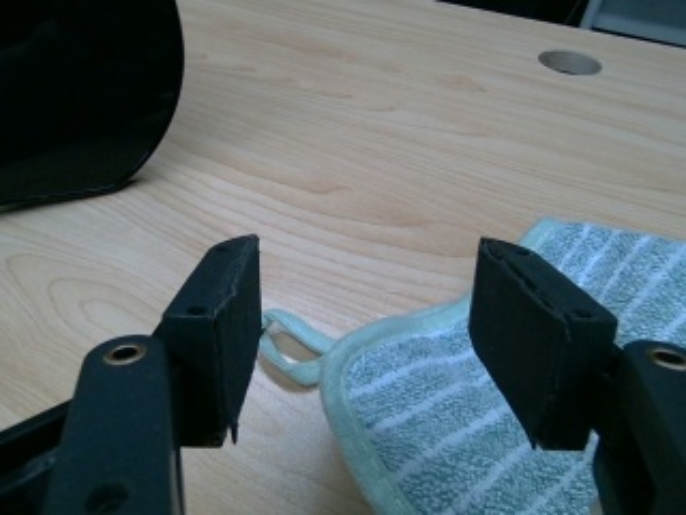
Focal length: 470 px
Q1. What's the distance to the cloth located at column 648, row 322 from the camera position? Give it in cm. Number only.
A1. 15.0

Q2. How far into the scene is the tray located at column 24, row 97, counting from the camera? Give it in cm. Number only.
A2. 20.5

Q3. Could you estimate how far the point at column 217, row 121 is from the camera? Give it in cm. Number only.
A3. 30.3

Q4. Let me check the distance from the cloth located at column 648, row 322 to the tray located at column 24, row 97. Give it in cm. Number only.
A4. 26.4

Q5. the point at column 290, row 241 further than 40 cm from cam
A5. no

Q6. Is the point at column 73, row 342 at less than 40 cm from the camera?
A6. yes

